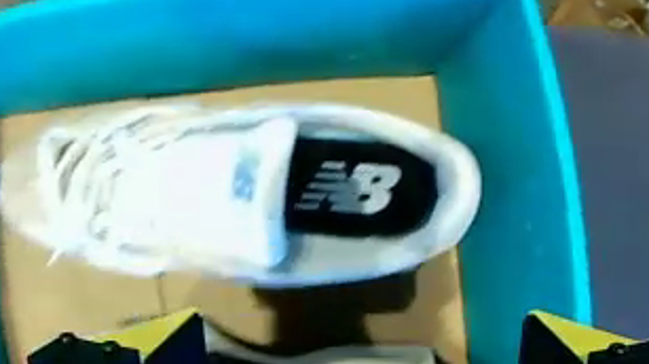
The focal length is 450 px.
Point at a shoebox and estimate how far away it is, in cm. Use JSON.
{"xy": [305, 22], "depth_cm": 21.7}
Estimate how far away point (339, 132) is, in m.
0.245
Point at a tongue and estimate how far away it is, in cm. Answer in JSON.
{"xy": [225, 176], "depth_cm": 18.1}
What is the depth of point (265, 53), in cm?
25.1
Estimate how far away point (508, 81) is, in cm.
22.4
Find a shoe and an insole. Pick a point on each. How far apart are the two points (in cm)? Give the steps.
Shoe: pixel (267, 195), depth ~ 17.3 cm
Insole: pixel (351, 187), depth ~ 25.7 cm
Difference in the image plane ~ 3.1 cm
Depth difference = 25.7 - 17.3 = 8.4 cm
Straight-line distance = sqrt(difference in the image plane**2 + depth difference**2) = sqrt(3.1**2 + 8.4**2) = 9.0 cm
